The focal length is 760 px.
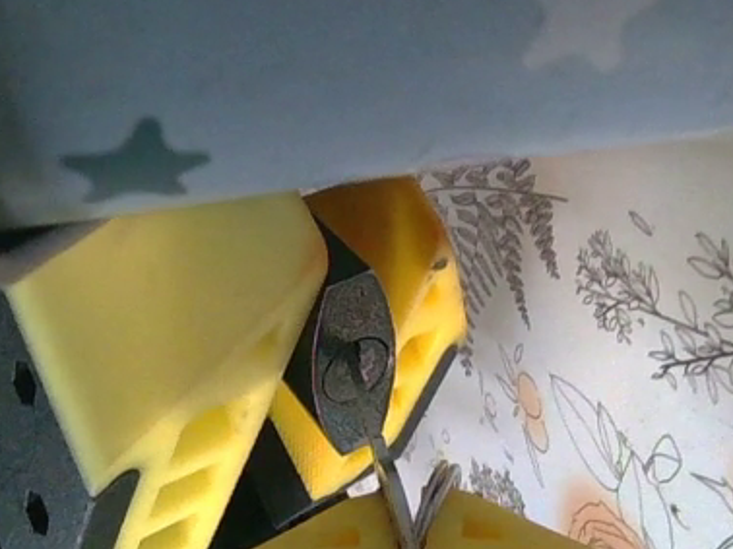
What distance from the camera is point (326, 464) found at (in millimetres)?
125

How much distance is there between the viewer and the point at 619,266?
119mm

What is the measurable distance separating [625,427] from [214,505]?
0.068 meters

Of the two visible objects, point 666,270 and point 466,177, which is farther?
point 466,177

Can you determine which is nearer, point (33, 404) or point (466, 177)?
point (33, 404)

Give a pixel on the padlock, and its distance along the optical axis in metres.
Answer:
[350, 352], 0.108 metres

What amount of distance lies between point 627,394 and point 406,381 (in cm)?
3.7

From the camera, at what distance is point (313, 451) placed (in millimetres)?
122

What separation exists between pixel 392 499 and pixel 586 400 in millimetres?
65

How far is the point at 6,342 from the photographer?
9.9 cm

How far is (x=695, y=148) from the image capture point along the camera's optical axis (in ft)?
0.318

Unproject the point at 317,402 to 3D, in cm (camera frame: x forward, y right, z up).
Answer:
(10.9, -0.7, -1.8)

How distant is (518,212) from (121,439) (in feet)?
0.301

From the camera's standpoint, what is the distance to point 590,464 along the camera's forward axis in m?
0.143

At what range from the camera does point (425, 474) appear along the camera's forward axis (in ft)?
0.850

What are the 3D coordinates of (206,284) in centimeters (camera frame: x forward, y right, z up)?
(9.3, -1.9, -0.1)

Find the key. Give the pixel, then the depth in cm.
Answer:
(394, 503), 8.5 cm

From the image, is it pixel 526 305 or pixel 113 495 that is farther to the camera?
pixel 526 305

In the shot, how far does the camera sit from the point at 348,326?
105mm
